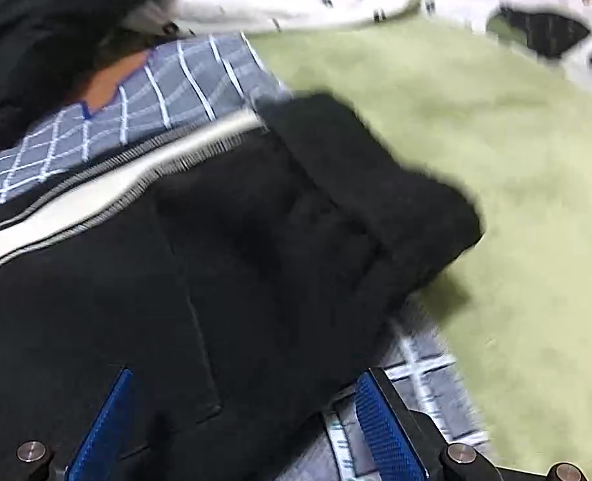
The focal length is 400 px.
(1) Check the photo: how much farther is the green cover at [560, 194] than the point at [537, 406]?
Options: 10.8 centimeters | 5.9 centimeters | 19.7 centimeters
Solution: 10.8 centimeters
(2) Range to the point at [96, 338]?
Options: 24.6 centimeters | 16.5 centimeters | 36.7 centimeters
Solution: 16.5 centimeters
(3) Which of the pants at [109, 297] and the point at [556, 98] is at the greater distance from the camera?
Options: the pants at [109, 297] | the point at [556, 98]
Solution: the point at [556, 98]
